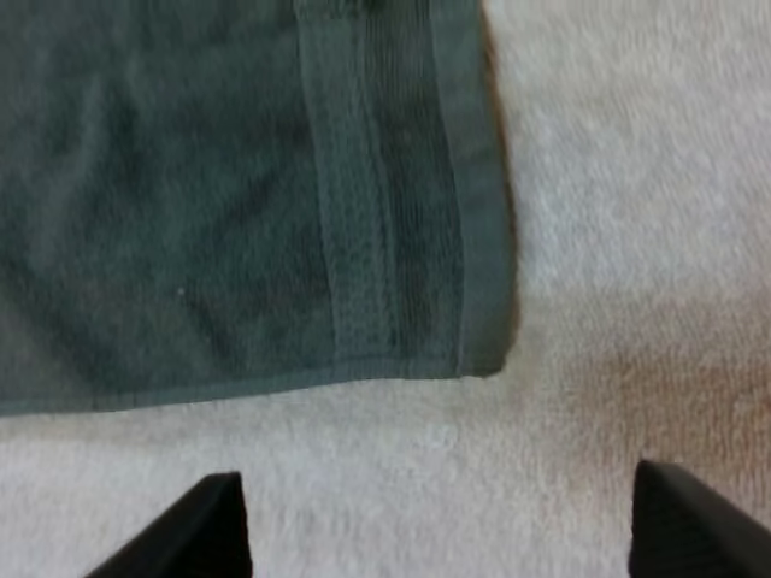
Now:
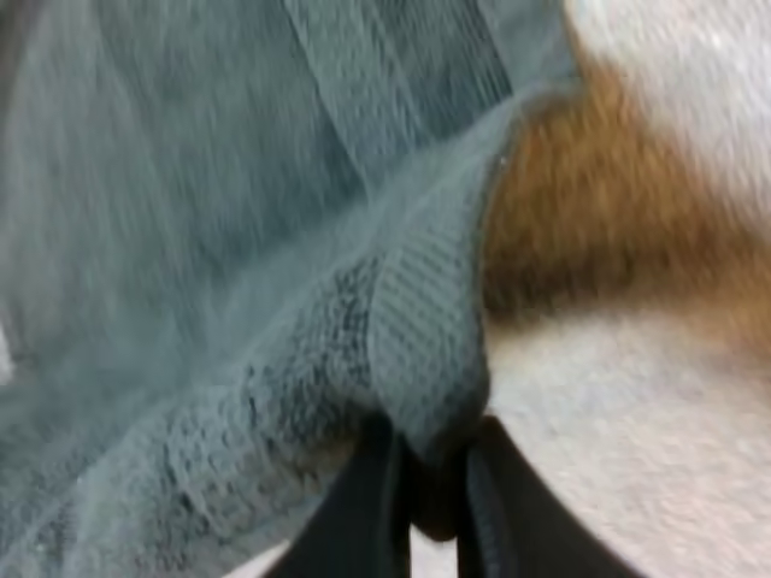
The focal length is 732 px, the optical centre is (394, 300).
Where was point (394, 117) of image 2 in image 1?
[360, 71]
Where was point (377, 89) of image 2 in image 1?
[352, 46]
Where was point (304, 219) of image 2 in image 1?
[258, 131]
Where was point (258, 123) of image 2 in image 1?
[240, 43]
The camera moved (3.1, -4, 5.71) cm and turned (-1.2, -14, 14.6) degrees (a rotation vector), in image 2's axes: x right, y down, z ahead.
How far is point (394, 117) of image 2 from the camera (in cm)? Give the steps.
Same point in image 1: (360, 71)
Lens distortion: small
Corrected for the turn = (360, 71) rotated by (1.2, 14, -14.6) degrees = (479, 45)
Parallax in x = 479 - 394 = 85 px
Pixels from centre = 479 - 394 = 85 px
Depth = (focal length * move right - pixels from centre * move ahead) / parallax = (732 * 3.1 - 85 * 5.71) / 85 = (2269.2 - 485.35) / 85 = 1783.85 / 85 = 21.0 cm
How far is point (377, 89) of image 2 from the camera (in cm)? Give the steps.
Same point in image 1: (352, 46)
Lens distortion: small
Corrected for the turn = (352, 46) rotated by (1.2, 14, -14.6) degrees = (465, 24)
Parallax in x = 465 - 377 = 88 px
Pixels from centre = 465 - 394 = 71 px
Depth = (focal length * move right - pixels from centre * move ahead) / parallax = (732 * 3.1 - 71 * 5.71) / 88 = (2269.2 - 405.41) / 88 = 1863.79 / 88 = 21.2 cm
